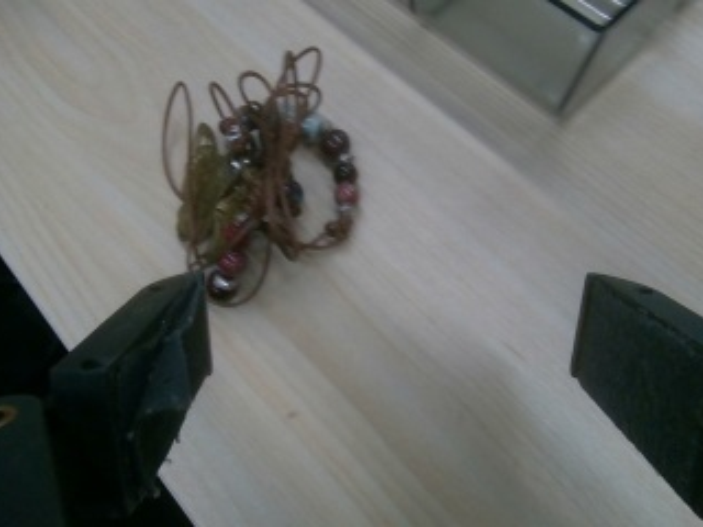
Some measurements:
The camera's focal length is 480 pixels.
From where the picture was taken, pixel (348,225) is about 0.15m away.
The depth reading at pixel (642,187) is 0.15m.
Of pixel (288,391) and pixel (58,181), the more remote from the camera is pixel (58,181).
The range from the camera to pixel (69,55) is 0.18m.
